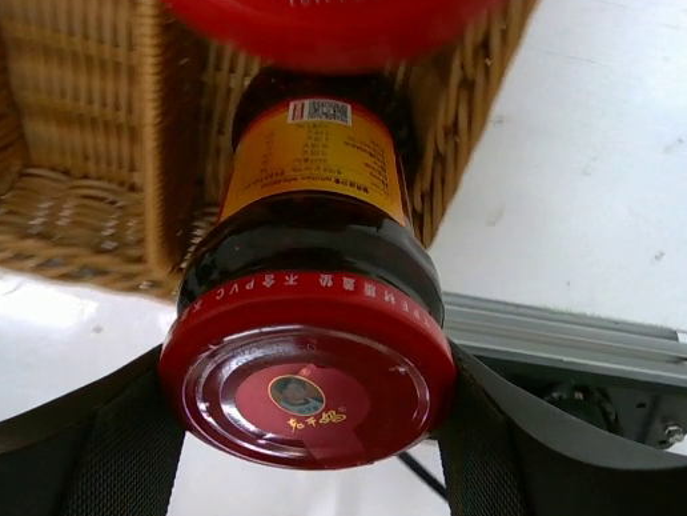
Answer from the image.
**Question:** Find a red-capped dark bottle. Give the pixel, then the depth in millimeters. Answer "none" if you can't see it.
**Answer:** (309, 174), 127 mm

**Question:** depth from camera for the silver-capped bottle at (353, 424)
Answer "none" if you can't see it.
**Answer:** none

